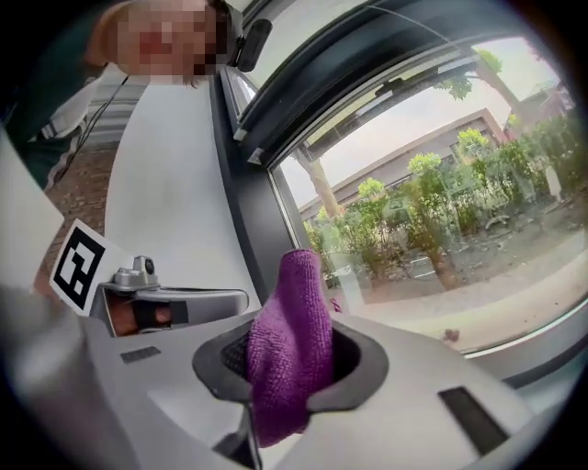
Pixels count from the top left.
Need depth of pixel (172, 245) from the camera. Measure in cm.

19.5

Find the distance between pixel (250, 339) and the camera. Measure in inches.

2.7

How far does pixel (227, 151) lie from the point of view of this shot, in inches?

11.1

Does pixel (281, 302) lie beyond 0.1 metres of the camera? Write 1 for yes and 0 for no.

0

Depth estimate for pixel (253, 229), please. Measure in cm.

26.7

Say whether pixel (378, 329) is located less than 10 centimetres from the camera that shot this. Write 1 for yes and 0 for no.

1

